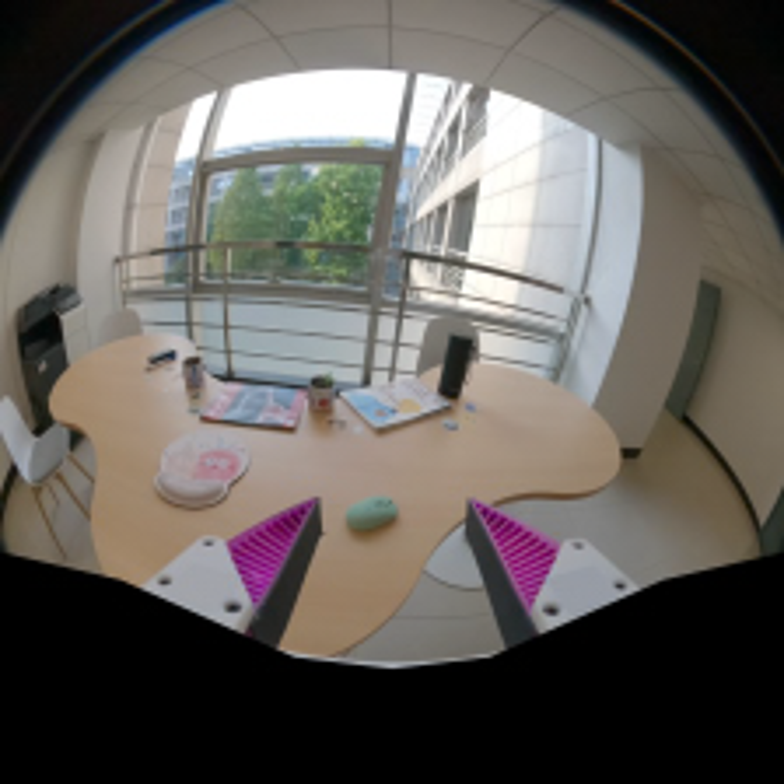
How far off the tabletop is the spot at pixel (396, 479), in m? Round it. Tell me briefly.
Its height is 0.00 m.
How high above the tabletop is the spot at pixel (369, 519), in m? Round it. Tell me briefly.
It's 0.03 m up.
